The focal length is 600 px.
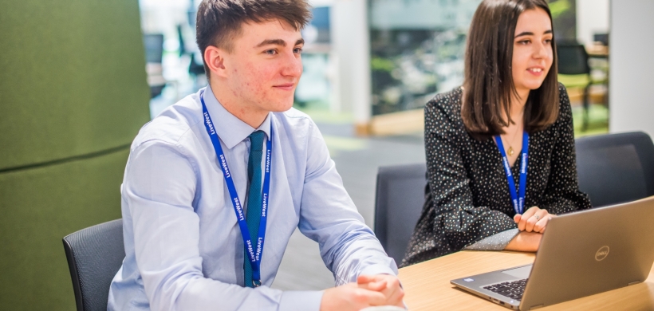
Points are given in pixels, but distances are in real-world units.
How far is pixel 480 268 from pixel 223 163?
2.32 feet

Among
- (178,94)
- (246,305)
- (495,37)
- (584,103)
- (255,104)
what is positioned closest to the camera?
(246,305)

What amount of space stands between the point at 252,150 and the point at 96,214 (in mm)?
1586

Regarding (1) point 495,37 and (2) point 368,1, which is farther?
(2) point 368,1

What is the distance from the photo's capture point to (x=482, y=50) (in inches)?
80.4

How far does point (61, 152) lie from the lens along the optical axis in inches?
100

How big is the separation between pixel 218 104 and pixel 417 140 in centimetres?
673

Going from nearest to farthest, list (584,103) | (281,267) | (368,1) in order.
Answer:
(281,267), (584,103), (368,1)

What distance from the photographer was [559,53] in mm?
5398

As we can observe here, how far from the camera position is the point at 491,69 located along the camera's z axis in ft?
6.70

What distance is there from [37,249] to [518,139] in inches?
76.6

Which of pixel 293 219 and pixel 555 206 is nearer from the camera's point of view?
pixel 293 219

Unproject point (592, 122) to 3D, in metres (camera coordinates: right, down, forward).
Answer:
(2.40, -0.30, 5.43)

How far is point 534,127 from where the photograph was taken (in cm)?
206

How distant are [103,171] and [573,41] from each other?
4.29 meters

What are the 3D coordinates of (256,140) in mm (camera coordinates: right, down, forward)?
(-173, -36, 1473)

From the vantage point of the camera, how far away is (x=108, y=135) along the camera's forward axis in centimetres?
279

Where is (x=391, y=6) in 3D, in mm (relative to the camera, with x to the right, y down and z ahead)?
(854, -1979, 8016)

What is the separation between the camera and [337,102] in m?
10.9

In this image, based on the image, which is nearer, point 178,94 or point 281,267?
point 281,267

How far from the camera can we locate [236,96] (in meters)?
1.44

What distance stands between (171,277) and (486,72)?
1317mm

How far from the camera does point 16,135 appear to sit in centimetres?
236
